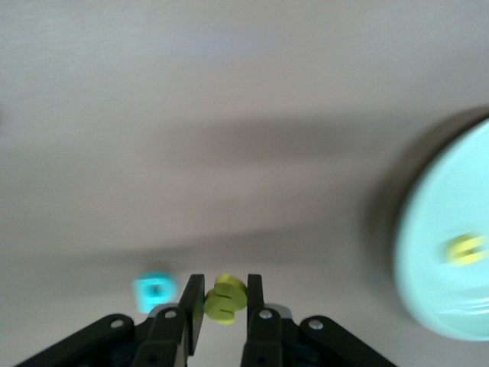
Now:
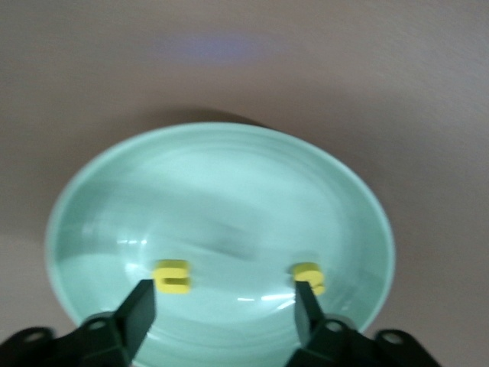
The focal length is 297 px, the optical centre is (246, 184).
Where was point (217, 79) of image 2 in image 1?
[474, 84]
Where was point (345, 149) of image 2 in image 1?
out of view
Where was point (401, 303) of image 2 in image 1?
out of view
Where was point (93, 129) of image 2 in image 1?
[393, 156]
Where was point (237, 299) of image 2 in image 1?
out of view
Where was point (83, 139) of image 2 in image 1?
[386, 166]
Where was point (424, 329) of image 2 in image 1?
out of view
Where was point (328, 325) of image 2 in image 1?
on the gripper
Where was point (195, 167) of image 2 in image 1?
[474, 152]
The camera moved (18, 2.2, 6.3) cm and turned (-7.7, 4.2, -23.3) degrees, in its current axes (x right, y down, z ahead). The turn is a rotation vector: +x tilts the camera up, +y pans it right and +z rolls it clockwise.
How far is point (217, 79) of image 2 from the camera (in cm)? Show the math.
In image 1: (474, 84)
Lens distortion: small
Without the rotation = (474, 84) rotated by (7.7, -4.2, 23.3) degrees = (476, 140)
Disparity in x = 476 − 217 = 259 px
Pixels from centre = 476 − 246 = 230 px
Depth = (focal length × move right − pixels from centre × move ahead) / disparity = (297 × 18 − 230 × 6.3) / 259 = (5346 − 1449) / 259 = 3897 / 259 = 15.0 cm
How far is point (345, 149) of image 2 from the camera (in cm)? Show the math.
In image 1: out of view, so can't triangulate
Depth ≈ 16.6 cm
